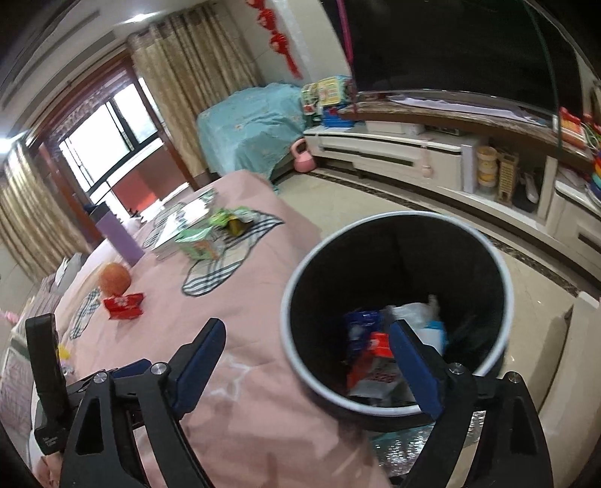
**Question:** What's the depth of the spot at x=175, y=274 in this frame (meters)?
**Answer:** About 0.378 meters.

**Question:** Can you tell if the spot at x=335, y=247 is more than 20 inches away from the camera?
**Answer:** No.

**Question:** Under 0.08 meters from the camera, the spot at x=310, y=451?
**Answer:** No.

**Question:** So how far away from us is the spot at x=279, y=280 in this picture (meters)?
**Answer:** About 0.267 meters.

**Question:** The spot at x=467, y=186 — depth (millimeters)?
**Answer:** About 753 millimeters.

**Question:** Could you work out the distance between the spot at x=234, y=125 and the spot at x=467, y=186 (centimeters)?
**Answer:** About 164.1 centimeters.

